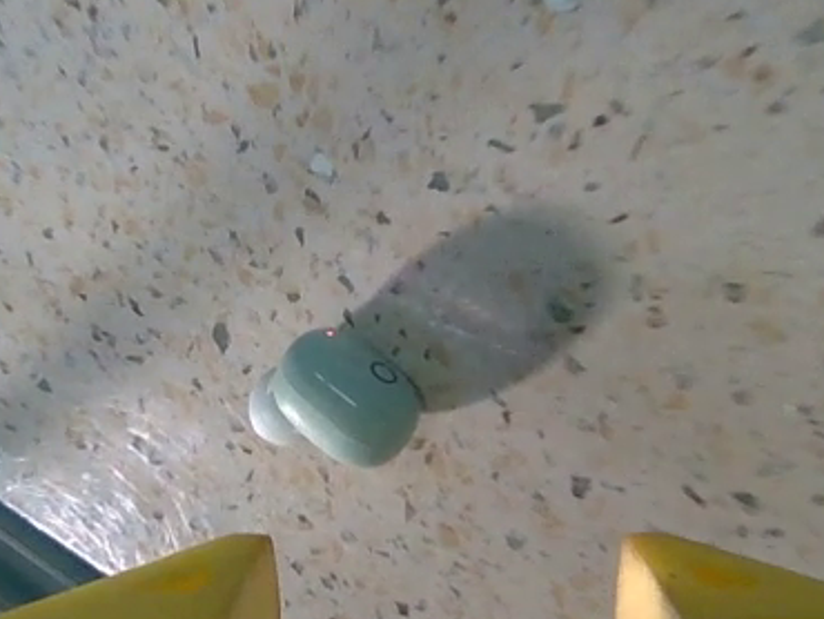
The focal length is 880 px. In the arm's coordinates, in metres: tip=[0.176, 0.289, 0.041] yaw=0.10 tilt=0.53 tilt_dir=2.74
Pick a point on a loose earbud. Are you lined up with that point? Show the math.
Loose earbud: pixel (344, 392)
Spot straight below the gripper: (544, 467)
Offset right in the image ≈ -0.024 m
Offset up in the image ≈ 0.011 m
Image right, in the arm's axes = (cos(yaw), sin(yaw)) = (cos(0.10), sin(0.10)) = (0.995, 0.100)
Image up, in the arm's axes = (-sin(yaw), cos(yaw)) = (-0.100, 0.995)
Move = offset right × image right + offset up × image up = -0.024 × (0.995, 0.100) + 0.011 × (-0.100, 0.995) = (-0.025, 0.009) m
New position = tip + move = (0.176, 0.289) + (-0.025, 0.009) = (0.151, 0.298) m
Length of the move = √((-0.025)² + 0.009²) = 0.027 m
Lined up (within 0.02 m)? 0.027 ≥ 0.02, so no
